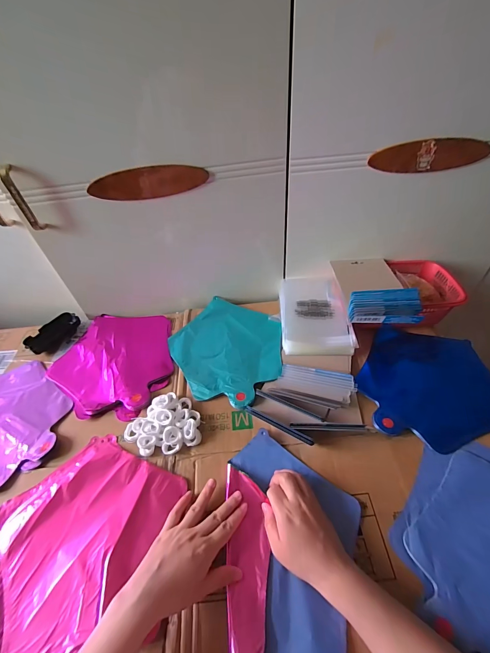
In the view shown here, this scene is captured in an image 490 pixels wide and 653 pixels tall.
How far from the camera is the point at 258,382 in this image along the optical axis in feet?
1.715

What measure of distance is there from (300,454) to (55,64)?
0.735m

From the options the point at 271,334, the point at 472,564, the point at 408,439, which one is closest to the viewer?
the point at 472,564

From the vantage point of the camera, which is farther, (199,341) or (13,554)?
(199,341)

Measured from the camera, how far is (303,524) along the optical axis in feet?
1.149

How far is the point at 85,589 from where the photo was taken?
353 mm

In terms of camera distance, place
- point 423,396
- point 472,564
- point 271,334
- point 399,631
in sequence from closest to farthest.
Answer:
point 399,631 → point 472,564 → point 423,396 → point 271,334

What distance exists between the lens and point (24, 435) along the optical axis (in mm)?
491

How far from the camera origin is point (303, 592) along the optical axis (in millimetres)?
343

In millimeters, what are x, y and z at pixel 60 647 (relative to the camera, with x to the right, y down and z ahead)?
(-199, 347, 322)

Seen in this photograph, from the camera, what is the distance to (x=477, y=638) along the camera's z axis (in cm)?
31.2

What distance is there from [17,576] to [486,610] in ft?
1.798

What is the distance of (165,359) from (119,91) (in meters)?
0.526

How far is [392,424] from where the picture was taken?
457 millimetres

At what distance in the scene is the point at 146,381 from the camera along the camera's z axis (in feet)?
1.795

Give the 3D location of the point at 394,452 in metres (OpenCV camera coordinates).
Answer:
(0.221, 0.187, 0.441)

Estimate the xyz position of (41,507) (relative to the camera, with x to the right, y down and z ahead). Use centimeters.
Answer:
(-28.6, 25.4, 41.8)

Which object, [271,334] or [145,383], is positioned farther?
[271,334]

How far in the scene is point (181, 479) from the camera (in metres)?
0.435

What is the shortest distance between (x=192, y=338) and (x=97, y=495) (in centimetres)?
30.9

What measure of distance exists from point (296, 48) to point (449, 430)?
727mm

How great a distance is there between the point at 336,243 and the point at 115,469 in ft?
1.989
